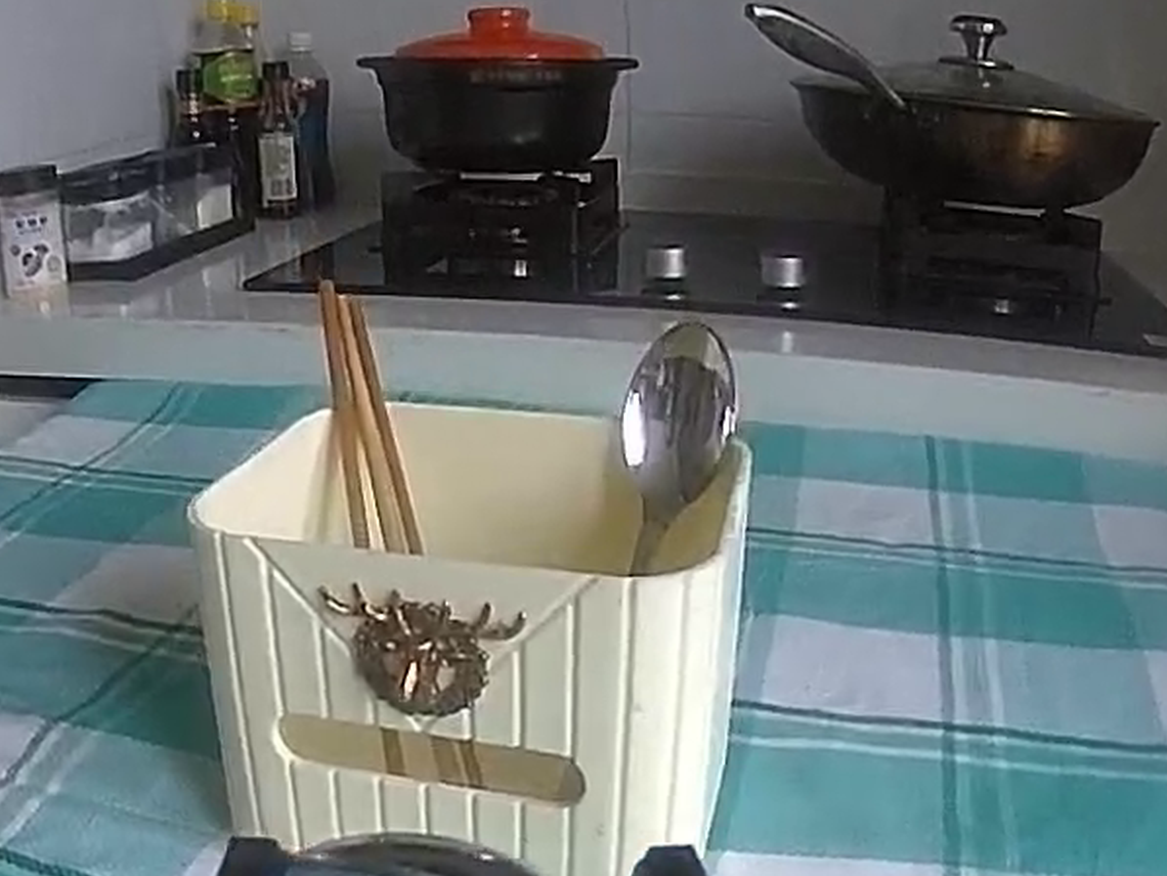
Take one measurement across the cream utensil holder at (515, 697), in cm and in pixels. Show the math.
Actual span ≈ 15.7 cm
Edges: (205, 627), (732, 683)
Apparent span = √((732 - 205)² + (683 - 627)²) = 530 px
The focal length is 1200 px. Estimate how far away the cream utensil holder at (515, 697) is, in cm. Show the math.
Depth = focal length · actual span / apparent span = 1200 · 15.7 / 530 = 35.5 cm
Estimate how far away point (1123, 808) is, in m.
0.397
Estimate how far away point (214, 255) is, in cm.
110.5
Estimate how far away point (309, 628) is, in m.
0.346
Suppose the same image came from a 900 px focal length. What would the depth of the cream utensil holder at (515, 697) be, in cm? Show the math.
Depth = focal length · actual span / apparent span = 900 · 15.7 / 530 = 26.7 cm
